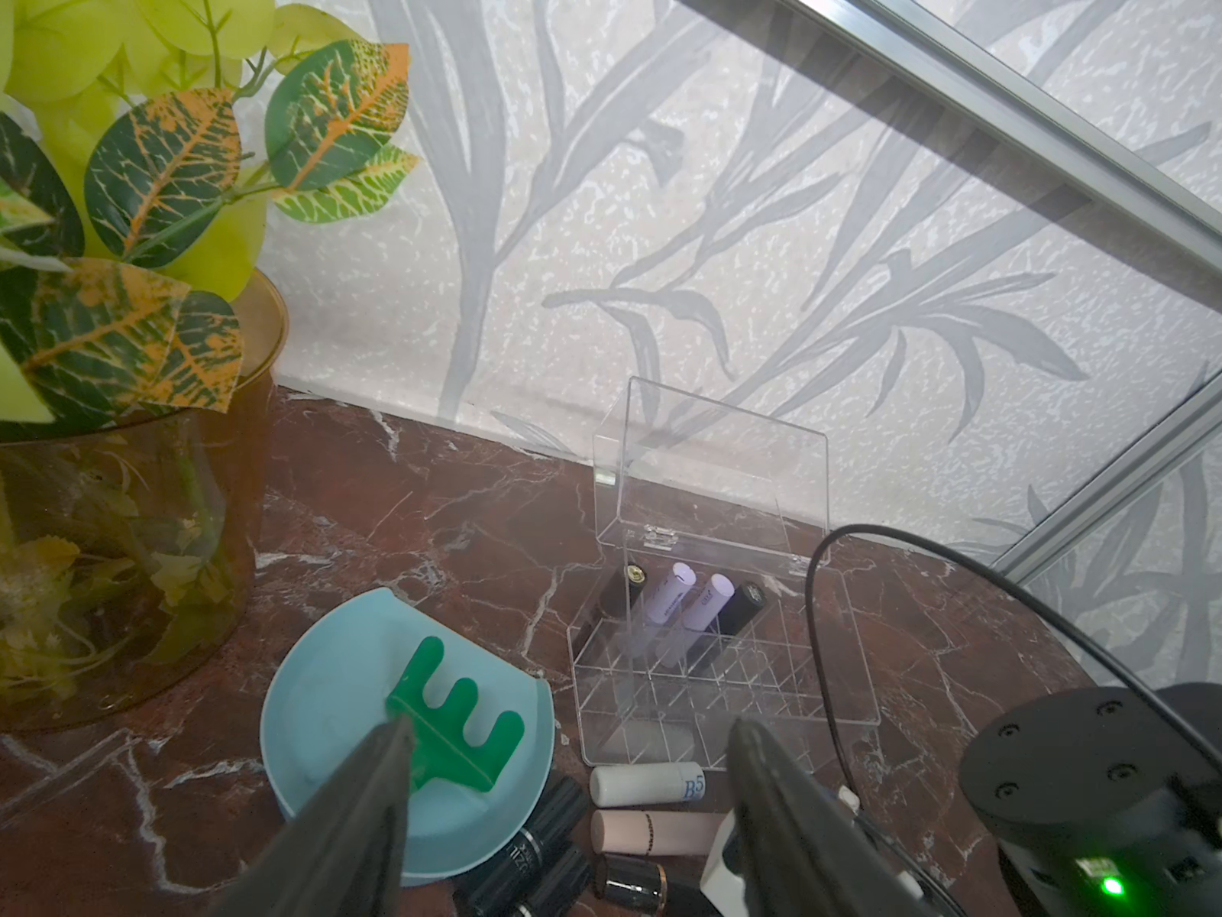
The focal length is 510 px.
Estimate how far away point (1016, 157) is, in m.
0.436
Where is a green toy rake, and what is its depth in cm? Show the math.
Location: (450, 741)
Edge pixels: (396, 686), (496, 782)
Size in the image = √((496 − 396)² + (782 − 686)²) = 139 px
Actual size ≈ 7.1 cm
Depth = focal length × actual size / size in the image = 510 × 7.1 / 139 = 26.1 cm
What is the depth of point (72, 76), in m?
0.199
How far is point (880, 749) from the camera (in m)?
0.398
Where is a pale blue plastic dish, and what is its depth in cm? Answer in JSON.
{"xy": [327, 714], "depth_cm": 26.9}
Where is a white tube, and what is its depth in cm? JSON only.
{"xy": [646, 784], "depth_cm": 29.1}
